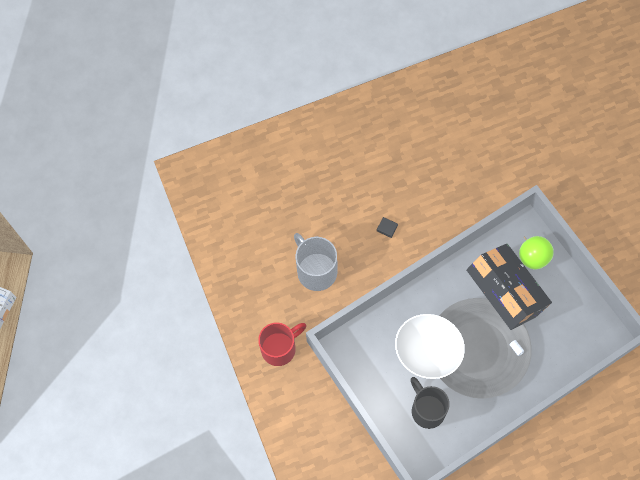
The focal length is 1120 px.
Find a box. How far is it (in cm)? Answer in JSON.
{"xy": [508, 286], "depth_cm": 234.7}
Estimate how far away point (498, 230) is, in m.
2.491
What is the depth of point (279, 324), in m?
2.350
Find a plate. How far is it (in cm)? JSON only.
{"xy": [486, 350], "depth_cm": 239.7}
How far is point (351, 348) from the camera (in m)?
2.407
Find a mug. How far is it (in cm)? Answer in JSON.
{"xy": [279, 342], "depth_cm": 241.3}
